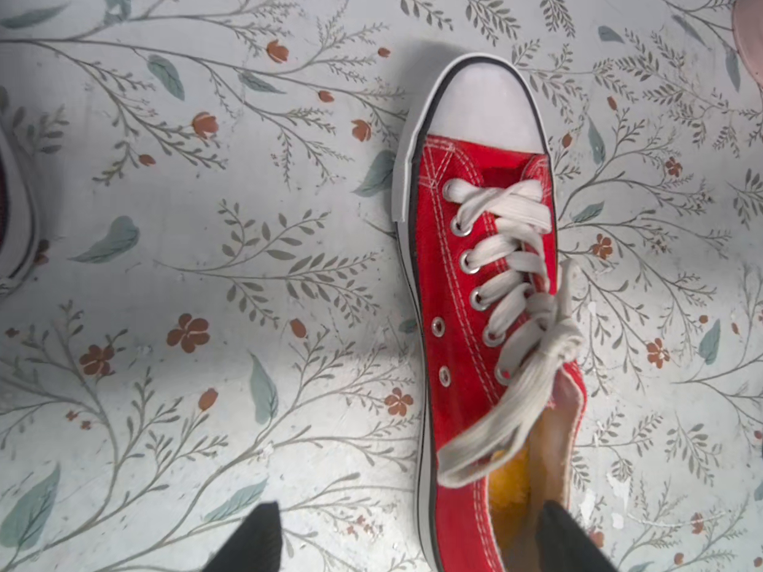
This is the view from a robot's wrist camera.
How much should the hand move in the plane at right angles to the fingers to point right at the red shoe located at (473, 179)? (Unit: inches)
1.2 inches to the right; 1.8 inches up.

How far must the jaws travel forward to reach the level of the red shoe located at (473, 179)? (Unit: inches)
4.9 inches.

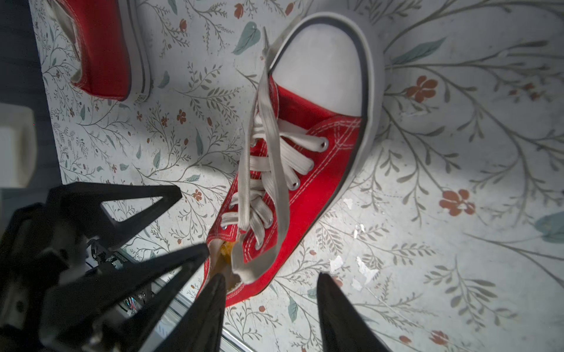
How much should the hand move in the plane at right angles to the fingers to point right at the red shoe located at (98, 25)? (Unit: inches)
7.6 inches to the left; 5.0 inches up.

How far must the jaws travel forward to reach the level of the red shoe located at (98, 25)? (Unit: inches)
7.7 inches.

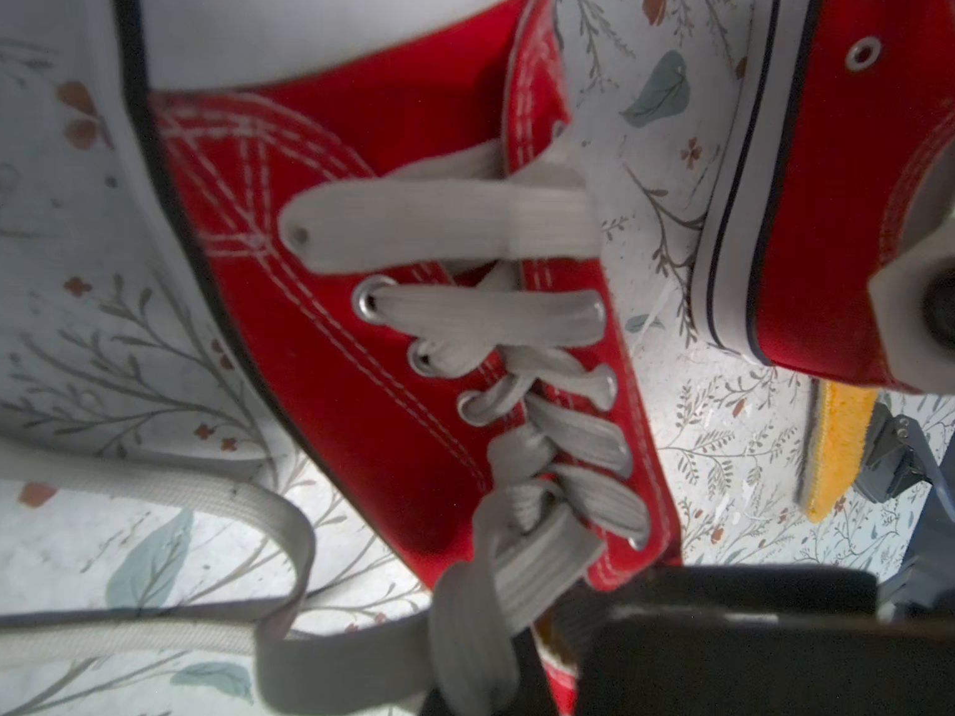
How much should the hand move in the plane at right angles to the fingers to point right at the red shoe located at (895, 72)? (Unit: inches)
4.8 inches to the right; 4.0 inches up.

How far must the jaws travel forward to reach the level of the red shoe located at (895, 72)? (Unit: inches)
3.3 inches.

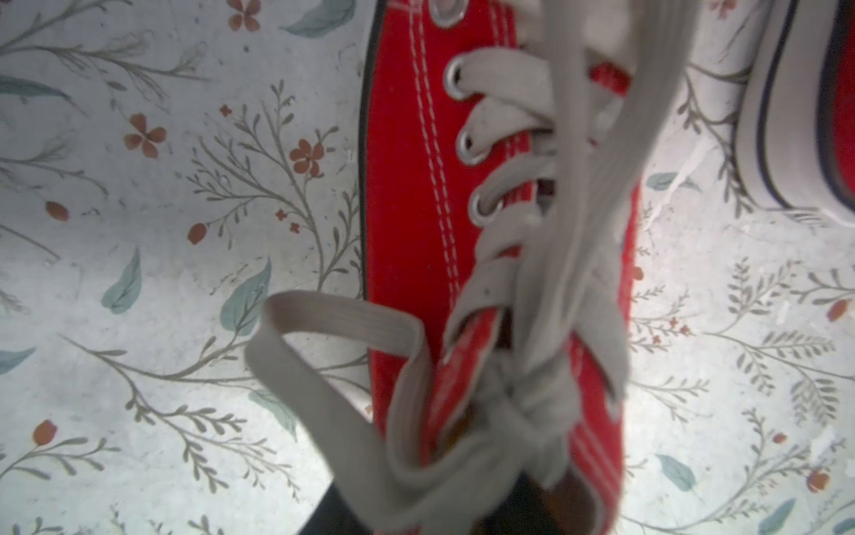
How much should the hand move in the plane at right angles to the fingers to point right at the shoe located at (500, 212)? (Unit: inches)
0.7 inches to the right; 2.6 inches up.

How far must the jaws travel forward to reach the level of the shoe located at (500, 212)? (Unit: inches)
0.3 inches.

